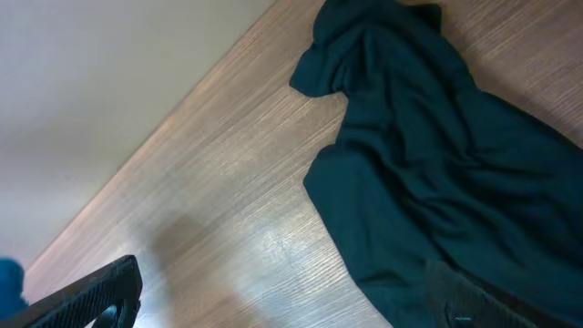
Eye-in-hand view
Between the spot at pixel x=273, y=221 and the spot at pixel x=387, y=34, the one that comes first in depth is the spot at pixel x=387, y=34.
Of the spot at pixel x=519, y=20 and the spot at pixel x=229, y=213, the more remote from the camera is the spot at pixel x=229, y=213.
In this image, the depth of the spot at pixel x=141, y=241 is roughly 515 mm.
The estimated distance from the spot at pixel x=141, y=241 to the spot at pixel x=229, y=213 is 199 mm.
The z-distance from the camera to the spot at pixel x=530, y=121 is 263 mm.
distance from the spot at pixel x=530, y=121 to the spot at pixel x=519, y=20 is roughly 114 mm
